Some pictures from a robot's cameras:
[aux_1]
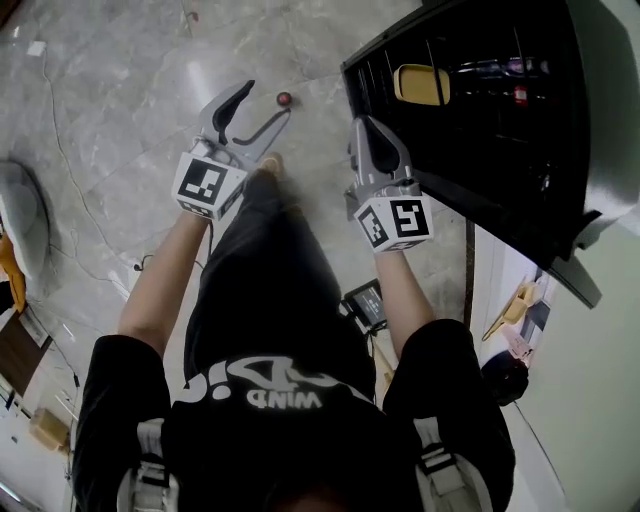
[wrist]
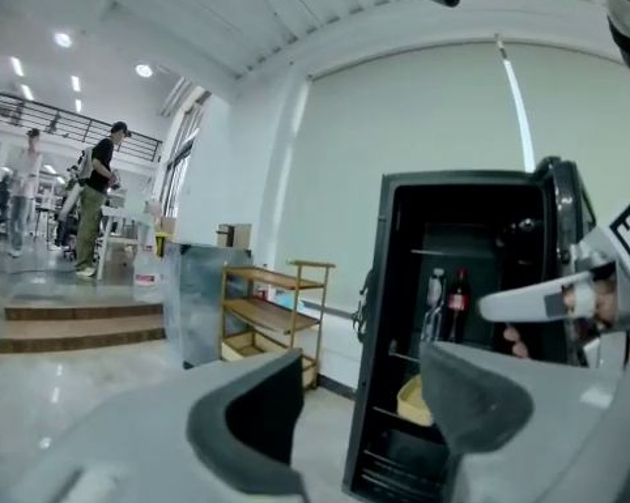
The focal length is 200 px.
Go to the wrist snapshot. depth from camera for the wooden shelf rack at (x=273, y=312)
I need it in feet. 3.9
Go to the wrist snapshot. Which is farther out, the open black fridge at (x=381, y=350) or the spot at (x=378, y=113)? spot at (x=378, y=113)
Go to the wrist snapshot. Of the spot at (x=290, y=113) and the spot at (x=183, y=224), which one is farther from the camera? spot at (x=183, y=224)
